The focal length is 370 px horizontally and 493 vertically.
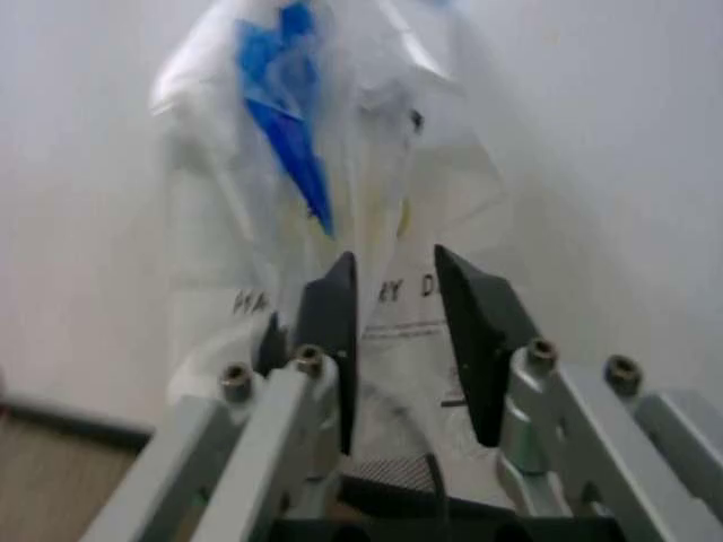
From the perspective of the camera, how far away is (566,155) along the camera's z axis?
0.354 metres

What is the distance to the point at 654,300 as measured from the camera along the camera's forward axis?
36.3 cm

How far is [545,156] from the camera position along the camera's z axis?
0.359 meters

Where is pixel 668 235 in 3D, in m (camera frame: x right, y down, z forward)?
(0.297, -0.027, 0.346)

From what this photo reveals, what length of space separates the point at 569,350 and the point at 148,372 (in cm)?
62.6

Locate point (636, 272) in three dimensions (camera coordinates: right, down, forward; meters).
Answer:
(0.279, 0.000, 0.362)

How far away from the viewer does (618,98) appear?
33.0cm

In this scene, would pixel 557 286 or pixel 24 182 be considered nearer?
pixel 557 286

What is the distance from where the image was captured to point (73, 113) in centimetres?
52.0

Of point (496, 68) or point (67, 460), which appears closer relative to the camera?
point (496, 68)

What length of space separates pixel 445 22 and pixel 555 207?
0.573 ft

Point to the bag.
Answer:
(338, 202)

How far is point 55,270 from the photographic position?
621 mm

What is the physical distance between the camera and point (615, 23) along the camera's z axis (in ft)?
1.038

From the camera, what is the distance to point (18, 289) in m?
0.667

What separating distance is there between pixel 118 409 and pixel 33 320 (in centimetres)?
20.7

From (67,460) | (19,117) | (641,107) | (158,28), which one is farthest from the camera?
(67,460)

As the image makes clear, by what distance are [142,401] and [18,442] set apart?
31.1cm
